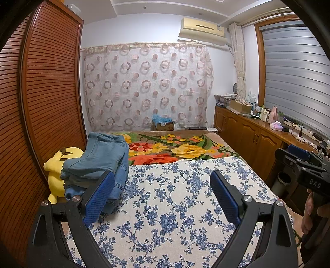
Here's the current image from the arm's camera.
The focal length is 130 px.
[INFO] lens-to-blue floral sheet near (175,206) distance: 0.4 m
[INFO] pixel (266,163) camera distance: 1.2 m
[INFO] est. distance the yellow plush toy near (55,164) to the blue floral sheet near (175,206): 0.7 m
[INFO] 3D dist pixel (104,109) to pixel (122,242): 2.3 m
